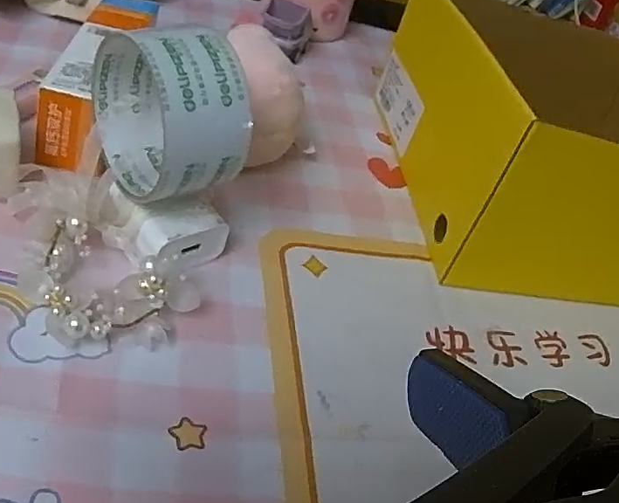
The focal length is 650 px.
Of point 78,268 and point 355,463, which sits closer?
point 355,463

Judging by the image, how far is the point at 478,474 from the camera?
0.080m

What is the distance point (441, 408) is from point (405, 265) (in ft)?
0.850

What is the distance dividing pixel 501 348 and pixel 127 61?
0.834 ft

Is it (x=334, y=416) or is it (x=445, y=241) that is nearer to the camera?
(x=334, y=416)

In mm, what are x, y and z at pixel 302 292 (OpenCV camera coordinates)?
(-3, 22, 343)

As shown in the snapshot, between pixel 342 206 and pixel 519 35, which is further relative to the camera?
pixel 519 35

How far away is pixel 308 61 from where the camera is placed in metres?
0.544

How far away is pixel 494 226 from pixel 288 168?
141 mm

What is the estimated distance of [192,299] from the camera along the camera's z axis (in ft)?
1.018

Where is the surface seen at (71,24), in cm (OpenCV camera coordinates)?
(-18.8, -18.2, 47.7)

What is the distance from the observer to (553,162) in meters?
0.324

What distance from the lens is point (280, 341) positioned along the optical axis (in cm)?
31.5

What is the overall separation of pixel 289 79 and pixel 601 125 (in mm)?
357

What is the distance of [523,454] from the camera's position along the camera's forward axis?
84 mm

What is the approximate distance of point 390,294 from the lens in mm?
364

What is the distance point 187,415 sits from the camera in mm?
270

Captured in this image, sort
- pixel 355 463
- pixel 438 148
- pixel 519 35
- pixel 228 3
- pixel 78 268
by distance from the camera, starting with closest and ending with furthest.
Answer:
1. pixel 355 463
2. pixel 78 268
3. pixel 438 148
4. pixel 519 35
5. pixel 228 3

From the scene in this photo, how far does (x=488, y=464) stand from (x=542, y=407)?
0.023 meters

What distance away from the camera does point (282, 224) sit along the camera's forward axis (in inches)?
14.88

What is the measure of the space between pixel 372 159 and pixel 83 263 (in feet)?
0.748

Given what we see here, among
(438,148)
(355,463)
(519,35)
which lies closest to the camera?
(355,463)

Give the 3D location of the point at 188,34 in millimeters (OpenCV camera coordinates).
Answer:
(-53, -98, 280)
